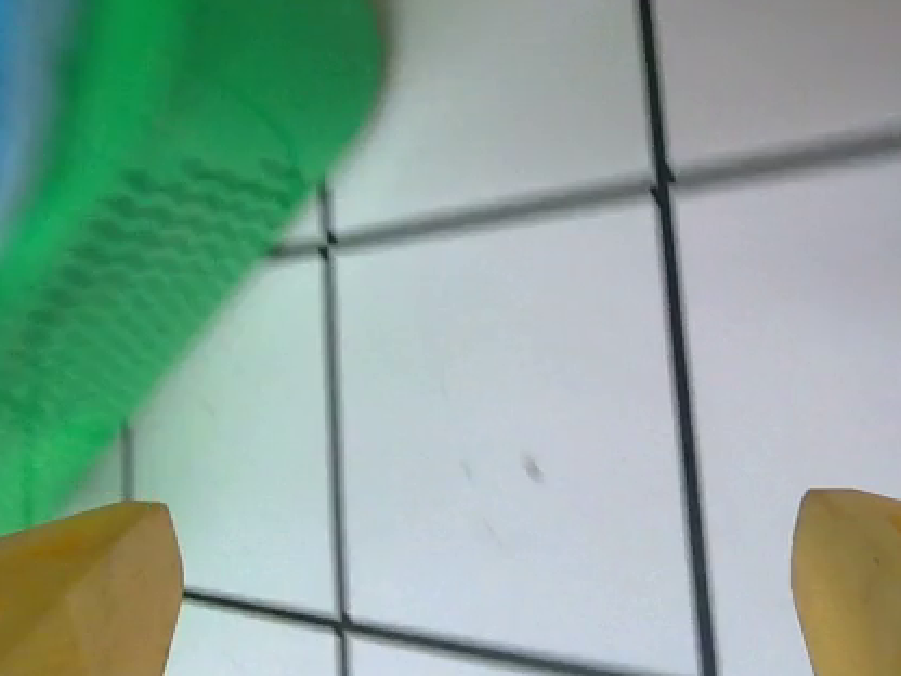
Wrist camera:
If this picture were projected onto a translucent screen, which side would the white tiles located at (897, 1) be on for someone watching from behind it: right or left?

left

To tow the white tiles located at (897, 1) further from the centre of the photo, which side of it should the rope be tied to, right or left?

right

